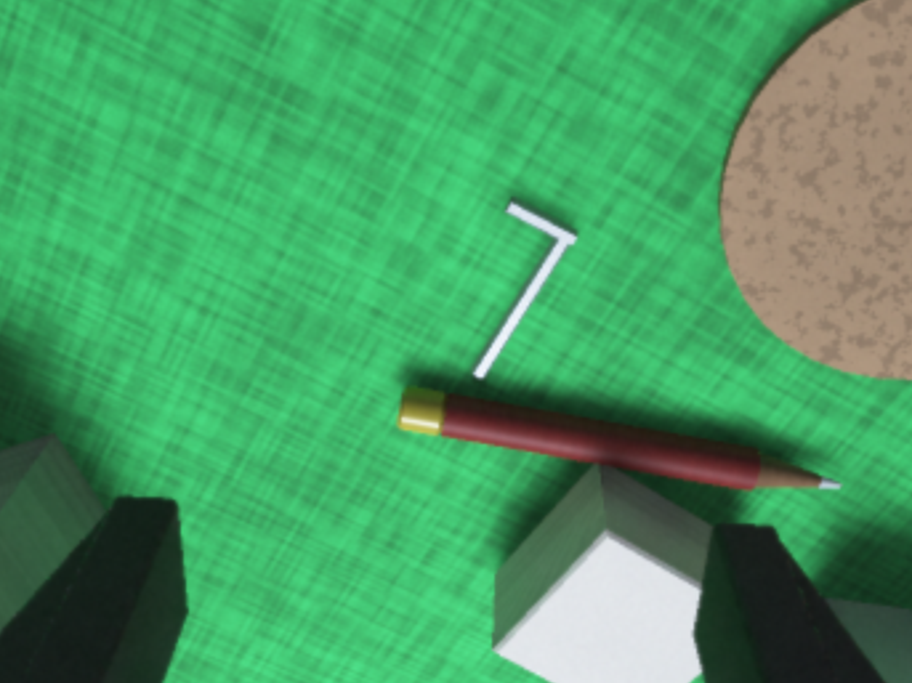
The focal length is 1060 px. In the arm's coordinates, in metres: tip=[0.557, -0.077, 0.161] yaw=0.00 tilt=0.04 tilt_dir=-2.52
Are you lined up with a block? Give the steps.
Block: pixel (607, 596)
Spot straight below the gripper: (474, 251)
Error right in the image ≈ 0.034 m
Error up in the image ≈ -0.070 m
Image right, in the arm's axes = (cos(yaw), sin(yaw)) = (cos(0.00), sin(0.00)) = (1.000, 0.000)
Image up, in the arm's axes = (-sin(yaw), cos(yaw)) = (0.000, 1.000)
Move = error right × image right + error up × image up = 0.034 × (1.000, 0.000) + (-0.070) × (0.000, 1.000) = (0.034, -0.070) m
Goal = tip + move = (0.557, -0.077) + (0.034, -0.070) = (0.591, -0.147) m
Length of the move = √(0.034² + (-0.070)²) = 0.078 m
Lined up (within 0.02 m)? 0.078 ≥ 0.02, so no
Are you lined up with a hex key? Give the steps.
Hex key: pixel (533, 283)
Spot straight below the gripper: (474, 251)
Error right in the image ≈ 0.013 m
Error up in the image ≈ -0.005 m
Image right, in the arm's axes = (cos(yaw), sin(yaw)) = (cos(0.00), sin(0.00)) = (1.000, 0.000)
Image up, in the arm's axes = (-sin(yaw), cos(yaw)) = (0.000, 1.000)
Move = error right × image right + error up × image up = 0.013 × (1.000, 0.000) + (-0.005) × (0.000, 1.000) = (0.013, -0.005) m
Goal = tip + move = (0.557, -0.077) + (0.013, -0.005) = (0.570, -0.082) m
Length of the move = √(0.013² + (-0.005)²) = 0.014 m
Lined up (within 0.02 m)? 0.014 < 0.02, so yes
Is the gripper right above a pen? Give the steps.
Pen: pixel (599, 442)
Spot straight below the gripper: (474, 251)
Error right in the image ≈ 0.031 m
Error up in the image ≈ -0.042 m
Image right, in the arm's axes = (cos(yaw), sin(yaw)) = (cos(0.00), sin(0.00)) = (1.000, 0.000)
Image up, in the arm's axes = (-sin(yaw), cos(yaw)) = (0.000, 1.000)
Move = error right × image right + error up × image up = 0.031 × (1.000, 0.000) + (-0.042) × (0.000, 1.000) = (0.031, -0.042) m
Goal = tip + move = (0.557, -0.077) + (0.031, -0.042) = (0.588, -0.119) m
Length of the move = √(0.031² + (-0.042)²) = 0.052 m
Lined up (within 0.02 m)? 0.052 ≥ 0.02, so no
